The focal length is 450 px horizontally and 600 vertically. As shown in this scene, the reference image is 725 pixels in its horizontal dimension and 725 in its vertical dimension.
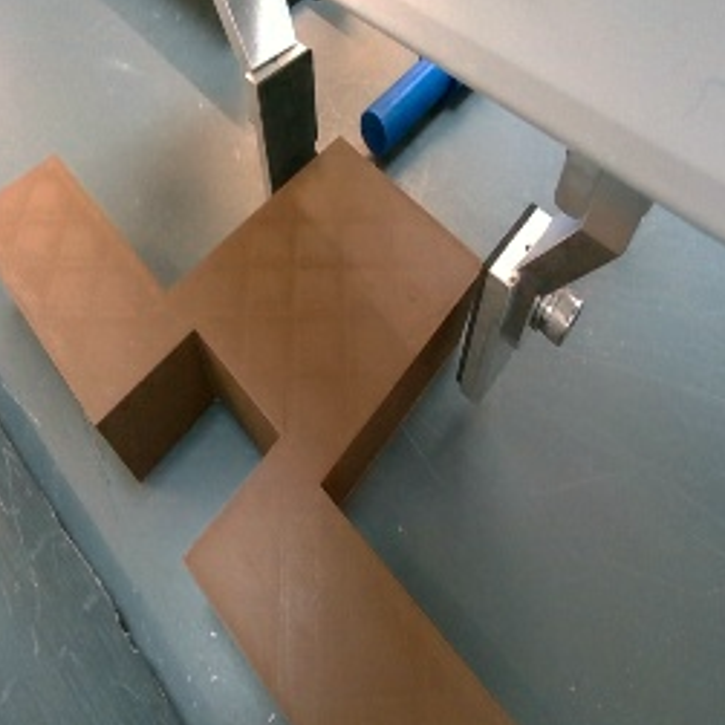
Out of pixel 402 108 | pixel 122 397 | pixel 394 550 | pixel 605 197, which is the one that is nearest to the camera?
pixel 605 197

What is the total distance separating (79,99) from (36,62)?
3.2 centimetres

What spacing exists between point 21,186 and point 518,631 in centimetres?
18.5

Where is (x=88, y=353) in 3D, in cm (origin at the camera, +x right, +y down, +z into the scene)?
(-7.1, -0.2, 11.4)

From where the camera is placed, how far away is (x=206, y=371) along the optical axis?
13.3cm

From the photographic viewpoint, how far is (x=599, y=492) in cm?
14.0

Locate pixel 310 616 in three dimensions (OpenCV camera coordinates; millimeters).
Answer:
(-11, 42, 97)

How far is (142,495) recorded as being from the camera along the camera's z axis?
0.432 feet

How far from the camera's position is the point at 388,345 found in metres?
0.121

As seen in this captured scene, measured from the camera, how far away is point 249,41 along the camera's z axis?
0.135 m

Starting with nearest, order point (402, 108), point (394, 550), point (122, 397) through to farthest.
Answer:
point (122, 397), point (394, 550), point (402, 108)

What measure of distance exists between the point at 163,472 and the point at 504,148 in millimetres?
169

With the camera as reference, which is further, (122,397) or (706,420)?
(706,420)

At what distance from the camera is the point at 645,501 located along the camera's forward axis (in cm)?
14.0

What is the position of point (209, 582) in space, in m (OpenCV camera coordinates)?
(-0.034, 0.037, 0.099)

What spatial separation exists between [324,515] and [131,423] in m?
0.055

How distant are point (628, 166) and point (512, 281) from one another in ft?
0.152

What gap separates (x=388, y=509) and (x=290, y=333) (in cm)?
4.9

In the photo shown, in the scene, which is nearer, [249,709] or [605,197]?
[605,197]

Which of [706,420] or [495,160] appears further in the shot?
[495,160]

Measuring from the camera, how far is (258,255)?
139 mm

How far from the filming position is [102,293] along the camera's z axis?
0.126 metres

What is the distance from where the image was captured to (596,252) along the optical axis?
9.4cm
